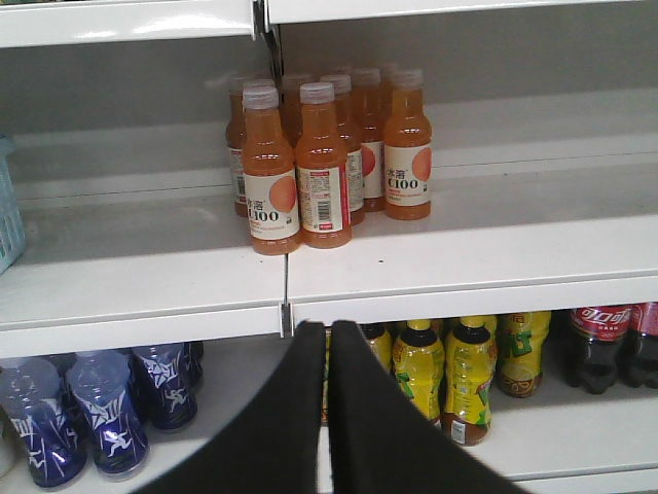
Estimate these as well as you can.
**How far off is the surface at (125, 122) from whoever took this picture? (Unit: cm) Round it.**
Around 78 cm

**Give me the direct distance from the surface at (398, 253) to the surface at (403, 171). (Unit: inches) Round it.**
Around 5 in

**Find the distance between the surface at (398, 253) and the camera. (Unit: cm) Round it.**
Around 62 cm

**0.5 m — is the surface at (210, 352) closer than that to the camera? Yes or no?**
No

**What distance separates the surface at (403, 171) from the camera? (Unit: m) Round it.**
Around 0.68 m

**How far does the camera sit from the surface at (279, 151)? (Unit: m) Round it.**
Around 0.59 m

